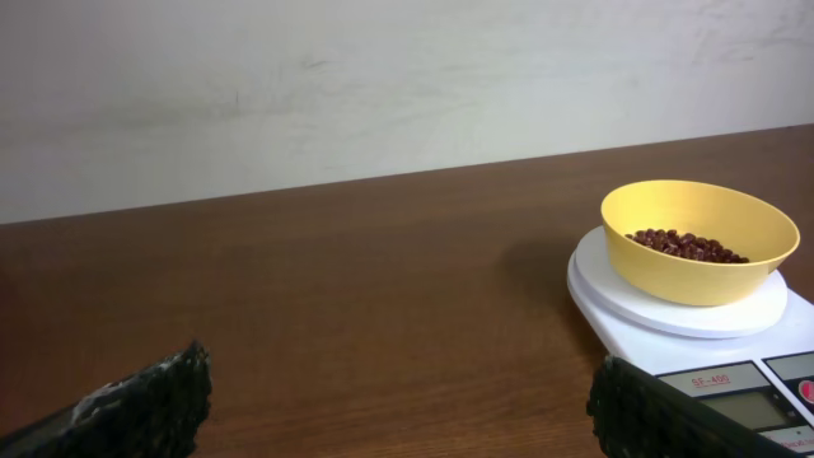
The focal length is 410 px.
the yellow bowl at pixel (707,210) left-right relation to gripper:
Right.
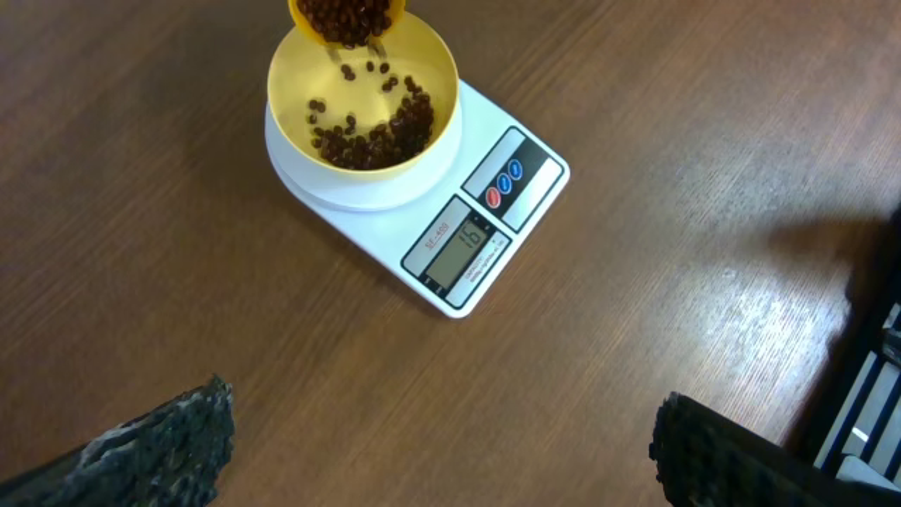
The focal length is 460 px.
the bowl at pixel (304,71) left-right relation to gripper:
Left.
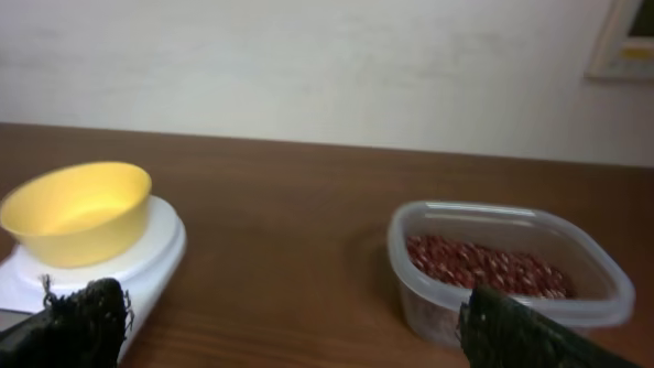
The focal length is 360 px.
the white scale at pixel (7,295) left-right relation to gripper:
Left.
